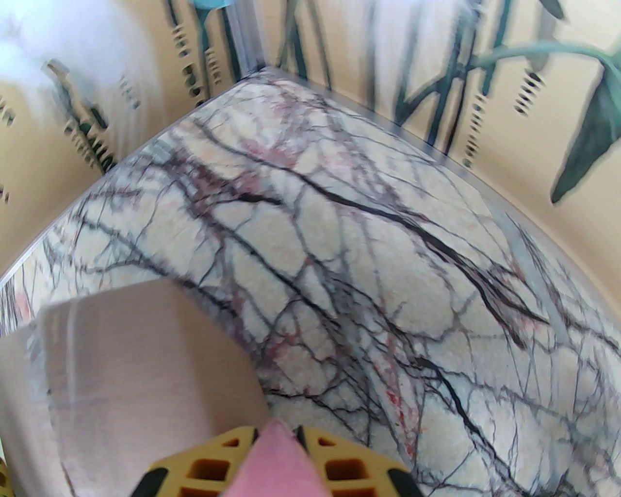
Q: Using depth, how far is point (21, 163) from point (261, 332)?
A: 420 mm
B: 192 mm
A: A
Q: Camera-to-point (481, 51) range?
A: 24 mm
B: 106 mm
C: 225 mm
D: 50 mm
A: C
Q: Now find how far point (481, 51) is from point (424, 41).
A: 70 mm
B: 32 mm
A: A
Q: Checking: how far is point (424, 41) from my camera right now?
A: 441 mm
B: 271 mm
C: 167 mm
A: B
